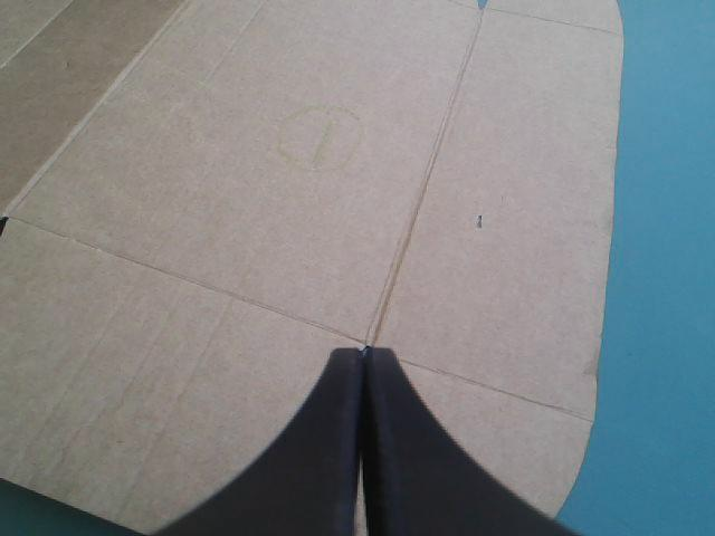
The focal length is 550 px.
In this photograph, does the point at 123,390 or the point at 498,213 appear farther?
the point at 498,213

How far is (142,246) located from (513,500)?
0.244 metres

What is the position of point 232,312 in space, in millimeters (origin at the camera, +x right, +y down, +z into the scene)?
(-58, 33, 258)

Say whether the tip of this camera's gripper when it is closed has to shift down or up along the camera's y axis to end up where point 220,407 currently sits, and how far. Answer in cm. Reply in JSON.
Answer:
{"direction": "down", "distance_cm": 3.7}

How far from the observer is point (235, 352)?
247 mm

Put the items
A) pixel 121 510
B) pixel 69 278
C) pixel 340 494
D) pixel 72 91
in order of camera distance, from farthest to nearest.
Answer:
pixel 72 91
pixel 69 278
pixel 121 510
pixel 340 494

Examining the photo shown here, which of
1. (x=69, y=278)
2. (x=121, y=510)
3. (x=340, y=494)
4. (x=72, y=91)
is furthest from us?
(x=72, y=91)

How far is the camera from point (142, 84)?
0.340 meters

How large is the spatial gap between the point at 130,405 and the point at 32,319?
0.211 feet

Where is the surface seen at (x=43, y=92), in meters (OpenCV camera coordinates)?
(-0.187, -0.090, 0.333)

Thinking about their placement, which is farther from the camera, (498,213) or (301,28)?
(301,28)

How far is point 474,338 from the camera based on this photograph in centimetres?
25.5

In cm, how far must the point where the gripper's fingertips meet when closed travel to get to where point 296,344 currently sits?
13.2

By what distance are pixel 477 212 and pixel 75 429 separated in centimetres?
21.4

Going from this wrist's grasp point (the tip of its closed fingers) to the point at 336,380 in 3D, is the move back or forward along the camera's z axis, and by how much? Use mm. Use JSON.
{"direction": "back", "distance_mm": 21}

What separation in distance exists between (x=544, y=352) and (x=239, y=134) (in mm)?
202

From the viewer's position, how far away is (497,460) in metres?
0.226

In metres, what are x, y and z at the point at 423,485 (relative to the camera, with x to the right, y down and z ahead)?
(0.009, 0.031, 0.071)

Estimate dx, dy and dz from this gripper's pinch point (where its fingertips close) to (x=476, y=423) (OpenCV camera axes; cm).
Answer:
(4.9, 4.5, 11.2)

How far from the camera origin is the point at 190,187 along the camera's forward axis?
297 millimetres

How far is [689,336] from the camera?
0.259m

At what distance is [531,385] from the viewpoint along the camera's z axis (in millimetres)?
243

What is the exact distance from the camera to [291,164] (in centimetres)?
31.0

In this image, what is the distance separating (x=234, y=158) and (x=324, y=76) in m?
0.087

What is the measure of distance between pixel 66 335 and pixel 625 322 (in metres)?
0.256

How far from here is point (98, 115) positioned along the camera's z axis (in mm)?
323

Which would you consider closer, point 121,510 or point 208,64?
point 121,510
